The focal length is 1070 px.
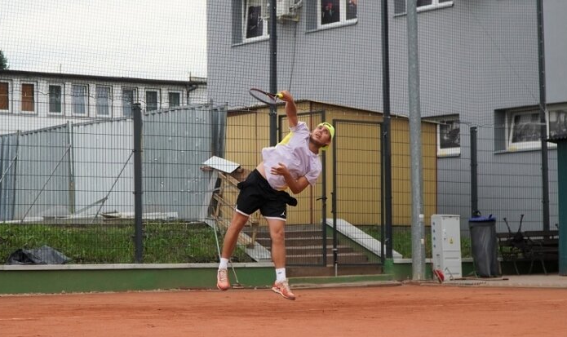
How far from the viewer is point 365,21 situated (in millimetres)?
23339

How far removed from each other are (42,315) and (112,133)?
19.1ft

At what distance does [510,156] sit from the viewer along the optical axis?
836 inches

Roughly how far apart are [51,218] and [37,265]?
0.74 metres

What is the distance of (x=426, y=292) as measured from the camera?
48.2 feet

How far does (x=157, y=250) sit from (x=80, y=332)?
758cm

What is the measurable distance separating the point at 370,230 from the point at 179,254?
3.53m

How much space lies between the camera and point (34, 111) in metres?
14.3

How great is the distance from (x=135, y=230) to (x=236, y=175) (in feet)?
6.58

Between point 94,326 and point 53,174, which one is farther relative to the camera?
point 53,174

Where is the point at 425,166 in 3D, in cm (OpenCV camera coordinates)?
(258, -3, 1954)

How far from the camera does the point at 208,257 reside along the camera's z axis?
52.1 feet

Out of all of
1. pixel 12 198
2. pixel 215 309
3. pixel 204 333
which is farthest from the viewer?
pixel 12 198

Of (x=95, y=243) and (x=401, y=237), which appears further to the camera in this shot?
(x=401, y=237)

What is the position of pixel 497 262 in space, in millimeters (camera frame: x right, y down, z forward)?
(3582, 1572, 17988)

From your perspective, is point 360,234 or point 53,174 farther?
point 360,234

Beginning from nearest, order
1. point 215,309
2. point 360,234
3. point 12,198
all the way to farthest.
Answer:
point 215,309
point 12,198
point 360,234

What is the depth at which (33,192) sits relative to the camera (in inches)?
562

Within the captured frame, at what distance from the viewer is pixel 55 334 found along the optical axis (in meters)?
7.74

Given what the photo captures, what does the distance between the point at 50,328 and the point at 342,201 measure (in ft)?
31.5

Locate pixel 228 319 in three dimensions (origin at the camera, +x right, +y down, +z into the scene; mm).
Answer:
(-479, 1322, 9427)

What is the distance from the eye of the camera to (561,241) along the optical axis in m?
18.2

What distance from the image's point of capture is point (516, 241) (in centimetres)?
1878
